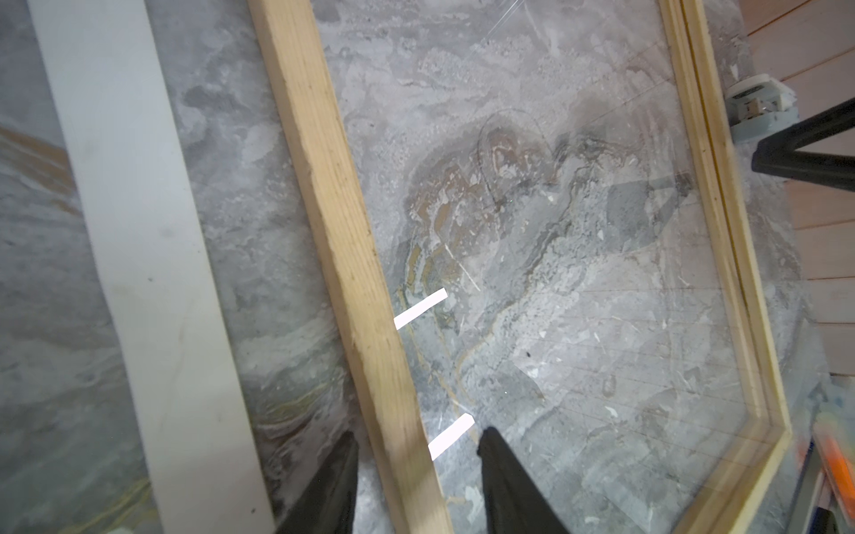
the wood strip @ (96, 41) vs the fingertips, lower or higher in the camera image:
higher
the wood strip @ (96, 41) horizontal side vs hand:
left
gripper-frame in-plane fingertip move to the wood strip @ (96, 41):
8.9 cm left and 10.5 cm up
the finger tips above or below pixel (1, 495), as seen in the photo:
above
